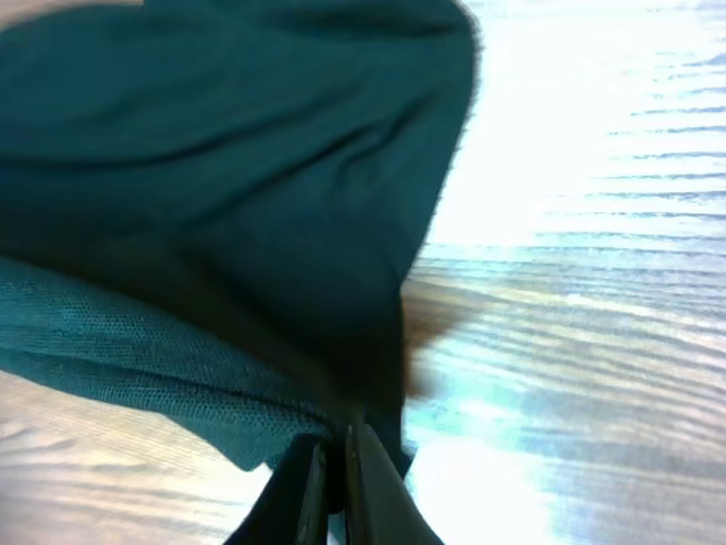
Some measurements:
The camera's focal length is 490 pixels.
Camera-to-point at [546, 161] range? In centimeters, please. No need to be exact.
25 centimetres
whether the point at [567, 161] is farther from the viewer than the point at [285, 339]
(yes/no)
no
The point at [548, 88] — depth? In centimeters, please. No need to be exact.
25 centimetres
